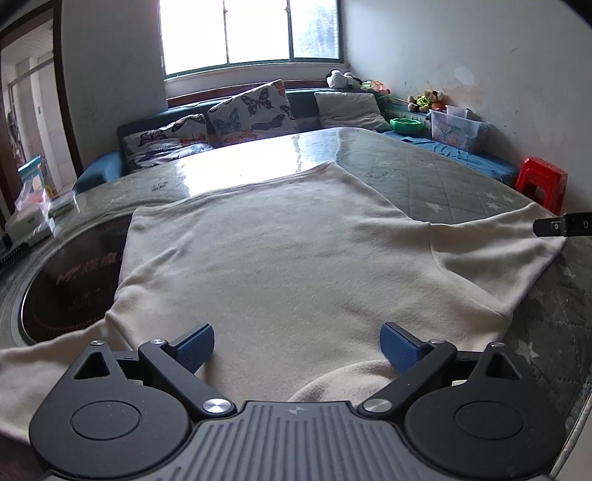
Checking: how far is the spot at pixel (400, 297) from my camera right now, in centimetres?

18.2 cm

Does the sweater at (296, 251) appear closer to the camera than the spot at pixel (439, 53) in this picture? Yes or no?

Yes

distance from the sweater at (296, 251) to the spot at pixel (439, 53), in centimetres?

248.3 cm

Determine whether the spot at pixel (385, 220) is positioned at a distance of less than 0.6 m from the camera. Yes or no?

Yes

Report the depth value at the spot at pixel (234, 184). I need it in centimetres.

37.7 cm

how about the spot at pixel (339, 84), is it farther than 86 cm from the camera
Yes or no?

Yes

